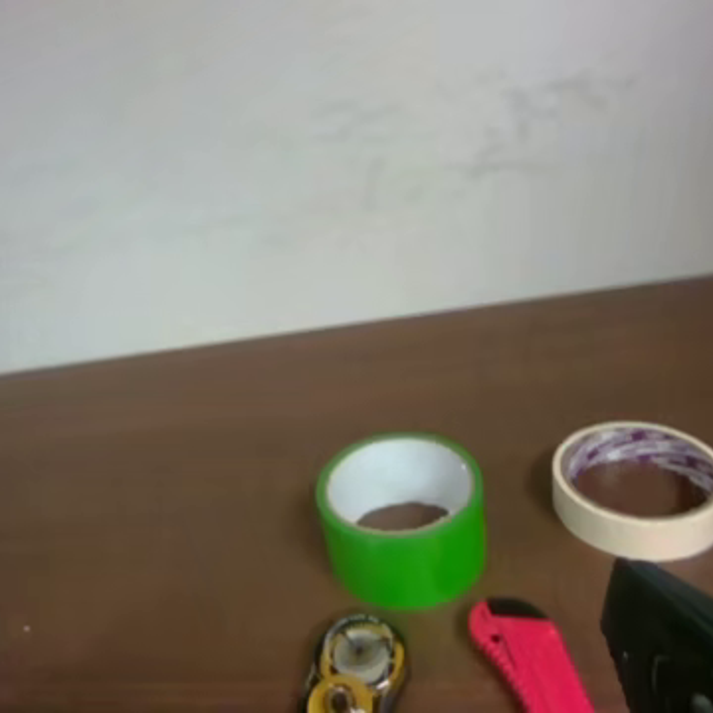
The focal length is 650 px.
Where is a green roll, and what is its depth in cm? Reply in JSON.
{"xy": [403, 567], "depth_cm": 32.0}
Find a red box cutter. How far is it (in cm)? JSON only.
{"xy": [513, 630], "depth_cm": 29.4}
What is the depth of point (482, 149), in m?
0.56
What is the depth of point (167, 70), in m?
0.55
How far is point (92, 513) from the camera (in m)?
0.45
